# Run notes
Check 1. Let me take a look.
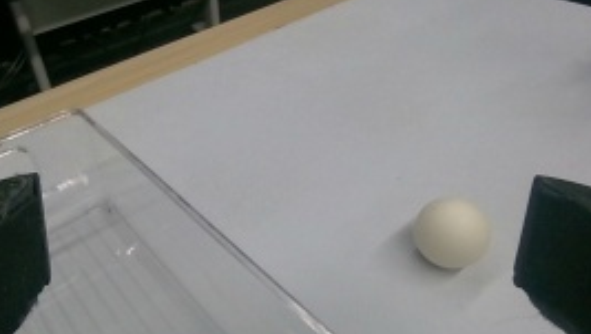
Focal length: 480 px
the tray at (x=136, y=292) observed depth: 0.274 metres
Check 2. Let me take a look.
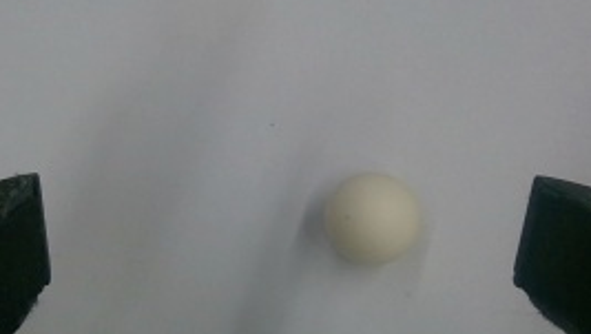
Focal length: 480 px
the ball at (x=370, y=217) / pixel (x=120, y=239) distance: 0.127 metres
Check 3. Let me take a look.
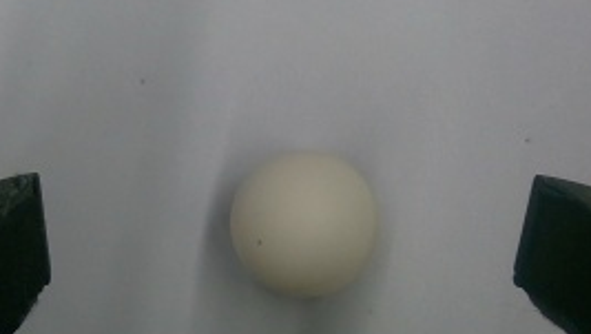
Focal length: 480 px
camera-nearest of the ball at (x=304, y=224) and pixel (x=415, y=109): The ball at (x=304, y=224)
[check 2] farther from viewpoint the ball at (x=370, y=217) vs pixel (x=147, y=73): Pixel (x=147, y=73)
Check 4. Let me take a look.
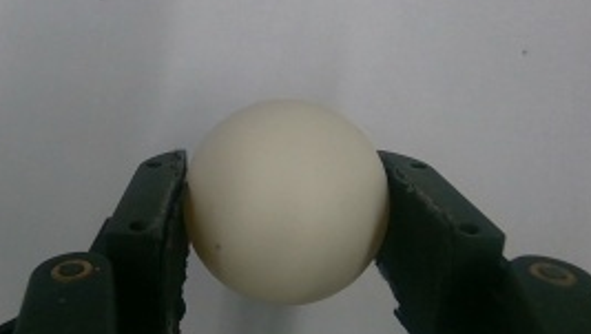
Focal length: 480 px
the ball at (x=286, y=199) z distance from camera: 0.073 metres
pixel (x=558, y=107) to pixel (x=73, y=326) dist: 0.149 metres
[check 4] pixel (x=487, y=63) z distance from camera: 0.151 metres
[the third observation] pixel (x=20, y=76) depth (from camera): 0.162 metres
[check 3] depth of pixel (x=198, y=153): 0.161 metres
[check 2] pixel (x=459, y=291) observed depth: 0.229 metres
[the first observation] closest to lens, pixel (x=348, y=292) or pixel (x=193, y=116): Pixel (x=348, y=292)
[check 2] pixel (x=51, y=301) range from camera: 0.230 metres
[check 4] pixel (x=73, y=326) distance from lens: 0.053 metres
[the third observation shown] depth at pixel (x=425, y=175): 0.162 metres
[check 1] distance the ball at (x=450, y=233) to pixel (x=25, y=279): 0.236 metres
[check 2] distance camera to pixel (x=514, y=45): 0.267 metres
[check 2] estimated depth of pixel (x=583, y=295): 0.081 metres
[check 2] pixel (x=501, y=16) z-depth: 0.273 metres
